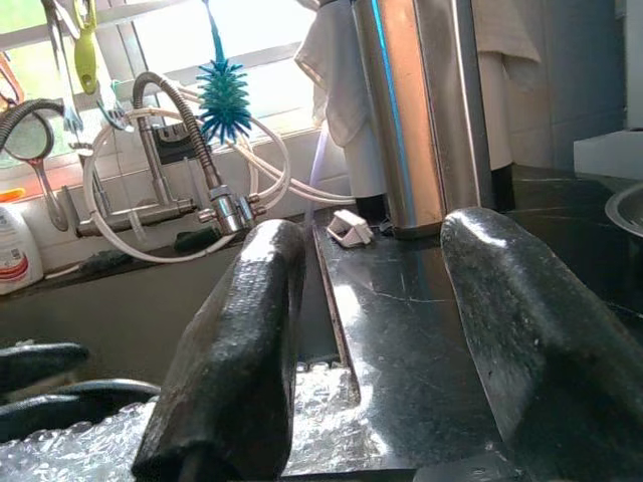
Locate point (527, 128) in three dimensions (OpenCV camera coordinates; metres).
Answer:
(0.309, -0.157, 0.594)

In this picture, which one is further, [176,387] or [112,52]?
[112,52]

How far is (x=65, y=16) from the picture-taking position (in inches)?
21.12

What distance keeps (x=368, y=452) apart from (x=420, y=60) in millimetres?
328

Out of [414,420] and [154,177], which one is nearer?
[414,420]

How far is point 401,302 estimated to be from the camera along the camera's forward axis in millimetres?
277

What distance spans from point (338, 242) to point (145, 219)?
0.304 metres

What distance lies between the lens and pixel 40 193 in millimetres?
643

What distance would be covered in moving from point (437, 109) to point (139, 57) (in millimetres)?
523

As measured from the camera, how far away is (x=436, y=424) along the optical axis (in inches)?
6.41

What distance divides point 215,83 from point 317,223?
0.720 ft

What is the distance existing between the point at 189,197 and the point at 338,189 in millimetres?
225

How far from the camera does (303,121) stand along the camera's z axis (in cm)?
63.3

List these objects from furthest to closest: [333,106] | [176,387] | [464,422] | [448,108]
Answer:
[333,106], [448,108], [464,422], [176,387]

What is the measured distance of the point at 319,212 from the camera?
587mm

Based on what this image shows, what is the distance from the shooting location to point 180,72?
25.14 inches

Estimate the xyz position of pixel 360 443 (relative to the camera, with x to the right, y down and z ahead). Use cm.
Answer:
(1.5, 8.1, 15.3)

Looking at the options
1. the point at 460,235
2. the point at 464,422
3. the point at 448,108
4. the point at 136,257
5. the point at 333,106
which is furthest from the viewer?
the point at 136,257

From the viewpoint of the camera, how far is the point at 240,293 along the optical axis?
0.209 feet

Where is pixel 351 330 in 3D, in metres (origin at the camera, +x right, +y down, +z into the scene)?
(0.020, 0.063, 0.259)

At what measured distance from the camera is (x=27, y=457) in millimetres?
176

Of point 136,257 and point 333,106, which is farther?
point 136,257

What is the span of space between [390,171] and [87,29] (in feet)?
1.514
